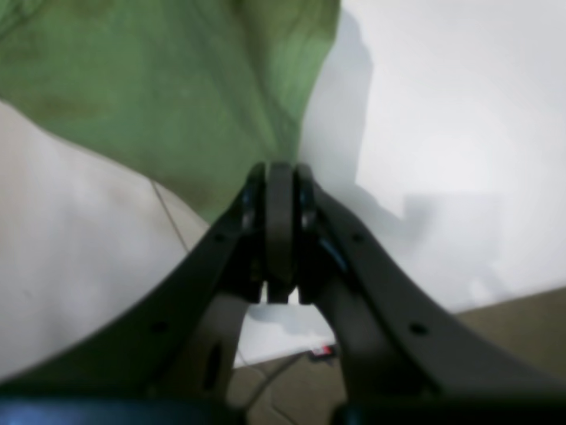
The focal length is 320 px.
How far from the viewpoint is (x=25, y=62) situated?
0.174 m

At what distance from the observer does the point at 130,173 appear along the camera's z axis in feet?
0.642

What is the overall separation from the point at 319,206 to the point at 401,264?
0.322 ft

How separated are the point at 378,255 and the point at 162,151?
5.25 inches

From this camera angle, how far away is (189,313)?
0.061 meters

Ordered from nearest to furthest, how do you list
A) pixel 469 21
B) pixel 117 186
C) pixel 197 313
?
pixel 197 313 → pixel 469 21 → pixel 117 186

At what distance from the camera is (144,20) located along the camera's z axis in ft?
0.511

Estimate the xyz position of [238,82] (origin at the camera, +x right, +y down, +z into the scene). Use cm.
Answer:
(-2.1, -6.1, 15.1)

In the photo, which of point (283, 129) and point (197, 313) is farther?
point (283, 129)

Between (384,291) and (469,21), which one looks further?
(469,21)

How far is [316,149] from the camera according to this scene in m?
0.166

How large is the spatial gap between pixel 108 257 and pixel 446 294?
0.688 ft

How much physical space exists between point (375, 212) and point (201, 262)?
4.57 inches

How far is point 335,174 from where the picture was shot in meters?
0.168

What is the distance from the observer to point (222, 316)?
0.073m

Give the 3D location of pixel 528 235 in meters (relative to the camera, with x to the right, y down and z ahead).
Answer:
(0.120, 0.011, 0.155)

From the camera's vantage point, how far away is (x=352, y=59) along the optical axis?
15.2cm

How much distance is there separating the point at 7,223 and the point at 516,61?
1.048 feet

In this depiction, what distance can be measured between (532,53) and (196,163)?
161 mm

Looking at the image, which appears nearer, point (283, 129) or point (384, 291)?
point (384, 291)

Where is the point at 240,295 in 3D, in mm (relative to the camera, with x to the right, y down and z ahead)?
(-12, 22, 88)

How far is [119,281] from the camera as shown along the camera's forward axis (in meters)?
0.221

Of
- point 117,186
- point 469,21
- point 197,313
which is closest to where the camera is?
point 197,313
